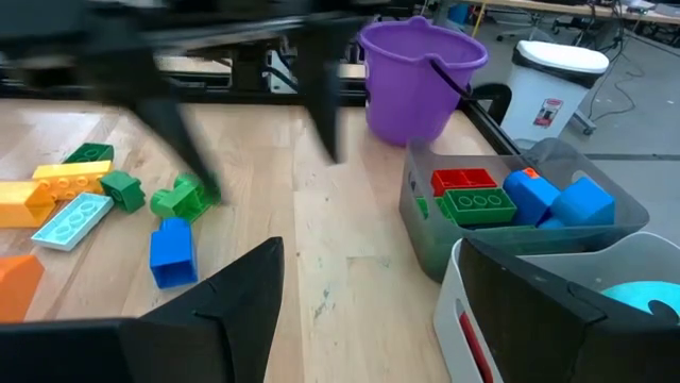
Q: Distance, please: fingertips to the green brick at (121, 185). Round it.
A: approx. 13 inches
Q: In the image from the wrist camera, what shift lines the gripper up on the orange brick at (19, 267)? Round it.
A: left: 10 inches and down: 4 inches
Q: Give the depth of the yellow brick at (67, 180) relative to the camera. Round it.
A: approx. 13 inches
